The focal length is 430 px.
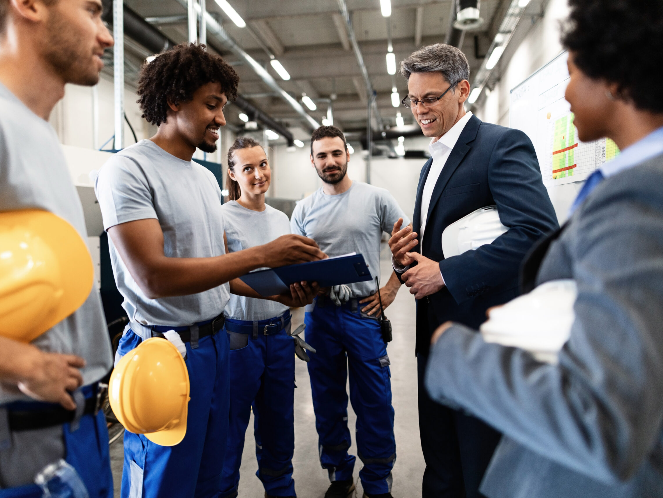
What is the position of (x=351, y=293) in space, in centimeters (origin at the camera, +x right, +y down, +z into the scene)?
(11, 25, 241)

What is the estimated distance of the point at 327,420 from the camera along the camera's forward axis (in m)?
2.42

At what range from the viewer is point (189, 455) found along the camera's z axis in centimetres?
143

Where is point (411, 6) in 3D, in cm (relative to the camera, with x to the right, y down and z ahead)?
(113, -344, 617)

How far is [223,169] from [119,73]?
33.5ft

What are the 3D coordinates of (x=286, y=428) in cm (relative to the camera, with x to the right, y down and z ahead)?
(-25, 96, 231)

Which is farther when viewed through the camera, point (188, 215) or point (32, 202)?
point (188, 215)

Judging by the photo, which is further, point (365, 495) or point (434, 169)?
point (365, 495)

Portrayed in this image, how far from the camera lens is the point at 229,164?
8.93ft

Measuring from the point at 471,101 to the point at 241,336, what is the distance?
905 cm

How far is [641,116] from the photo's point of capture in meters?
0.64

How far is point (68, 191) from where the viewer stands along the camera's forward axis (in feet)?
3.03

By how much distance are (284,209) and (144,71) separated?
6.76 metres

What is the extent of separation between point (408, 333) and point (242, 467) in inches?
131

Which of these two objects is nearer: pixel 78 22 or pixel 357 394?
pixel 78 22

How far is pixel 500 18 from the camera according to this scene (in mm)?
7498

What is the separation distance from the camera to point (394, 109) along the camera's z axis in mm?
13774

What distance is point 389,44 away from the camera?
795cm

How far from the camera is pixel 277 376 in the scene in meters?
2.34

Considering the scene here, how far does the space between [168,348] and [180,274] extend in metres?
0.24

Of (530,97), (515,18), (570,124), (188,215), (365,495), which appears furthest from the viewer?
(515,18)

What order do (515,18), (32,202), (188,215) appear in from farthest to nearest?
(515,18) → (188,215) → (32,202)

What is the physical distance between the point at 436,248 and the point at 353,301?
869 millimetres
